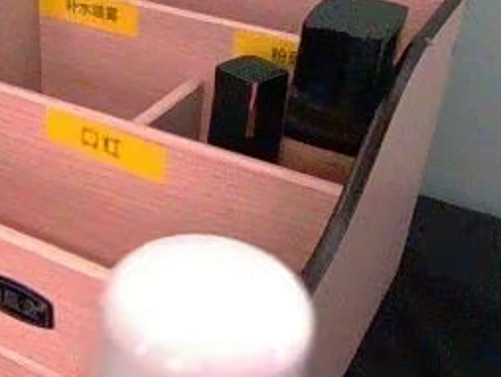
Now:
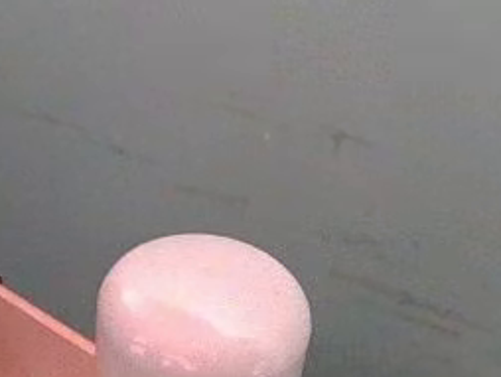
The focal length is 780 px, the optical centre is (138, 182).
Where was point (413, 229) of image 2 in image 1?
out of view
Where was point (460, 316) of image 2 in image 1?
out of view
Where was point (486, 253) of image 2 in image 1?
out of view
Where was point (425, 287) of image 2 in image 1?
out of view
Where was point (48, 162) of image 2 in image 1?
out of view
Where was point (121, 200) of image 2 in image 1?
out of view
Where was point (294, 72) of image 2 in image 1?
out of view
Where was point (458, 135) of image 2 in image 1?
out of view
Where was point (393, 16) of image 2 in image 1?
out of view
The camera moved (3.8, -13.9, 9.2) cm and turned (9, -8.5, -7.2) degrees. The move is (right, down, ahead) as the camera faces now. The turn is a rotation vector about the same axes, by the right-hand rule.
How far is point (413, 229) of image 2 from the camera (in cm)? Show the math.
In image 1: out of view, so can't triangulate
Estimated depth ≈ 30.7 cm
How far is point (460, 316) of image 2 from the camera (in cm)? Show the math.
In image 1: out of view, so can't triangulate
Estimated depth ≈ 30.3 cm
